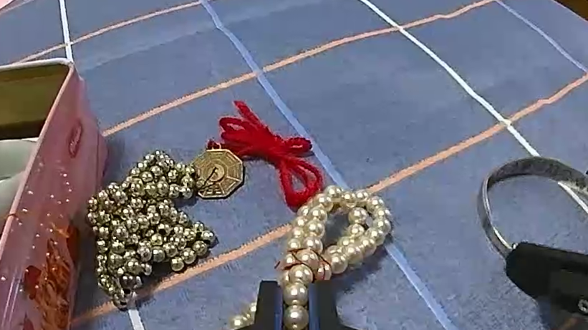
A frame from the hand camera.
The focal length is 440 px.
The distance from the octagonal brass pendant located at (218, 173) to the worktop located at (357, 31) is 12.6 centimeters.
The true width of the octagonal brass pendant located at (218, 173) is 2.1 centimeters.
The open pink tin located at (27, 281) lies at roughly 11.0 centimeters from the camera.
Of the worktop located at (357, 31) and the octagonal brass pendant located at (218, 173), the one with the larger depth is the worktop.
